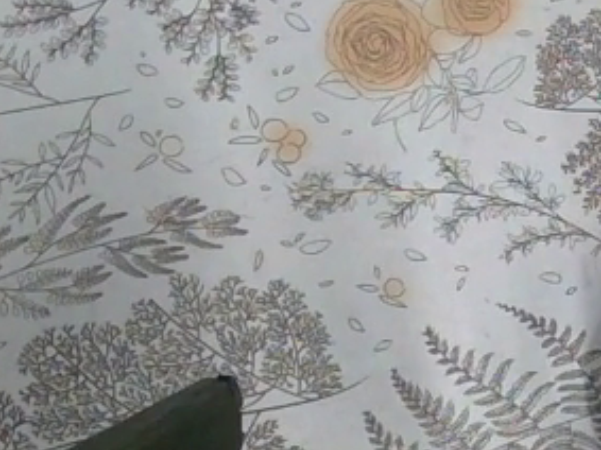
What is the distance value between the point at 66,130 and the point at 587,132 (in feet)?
0.62

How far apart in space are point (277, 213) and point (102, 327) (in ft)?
0.23

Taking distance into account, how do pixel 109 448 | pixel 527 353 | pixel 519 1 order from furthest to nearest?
pixel 519 1, pixel 527 353, pixel 109 448

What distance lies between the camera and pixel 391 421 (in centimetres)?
32.8

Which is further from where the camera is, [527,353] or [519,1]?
[519,1]

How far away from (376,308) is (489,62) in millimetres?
103

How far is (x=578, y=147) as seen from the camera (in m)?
0.34

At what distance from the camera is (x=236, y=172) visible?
0.35m

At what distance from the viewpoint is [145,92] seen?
35.2 cm

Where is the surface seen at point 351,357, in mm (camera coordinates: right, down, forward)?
(19, 48, 333)

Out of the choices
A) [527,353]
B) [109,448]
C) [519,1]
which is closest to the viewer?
[109,448]

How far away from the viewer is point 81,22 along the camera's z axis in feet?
1.17

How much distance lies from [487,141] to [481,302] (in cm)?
6.1

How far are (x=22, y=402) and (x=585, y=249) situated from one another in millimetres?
206

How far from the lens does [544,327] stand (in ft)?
1.08

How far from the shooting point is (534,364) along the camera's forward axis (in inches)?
12.91

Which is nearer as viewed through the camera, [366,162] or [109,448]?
[109,448]

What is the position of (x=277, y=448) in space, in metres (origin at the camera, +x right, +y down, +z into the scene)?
(-0.007, 0.079, 0.329)

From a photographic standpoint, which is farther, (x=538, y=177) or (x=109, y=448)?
(x=538, y=177)

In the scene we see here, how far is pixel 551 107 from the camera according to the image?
1.125ft

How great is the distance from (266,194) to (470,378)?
10.0 cm

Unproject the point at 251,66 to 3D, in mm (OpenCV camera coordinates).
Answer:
(-15, -58, 352)

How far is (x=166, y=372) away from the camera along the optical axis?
33.6 cm
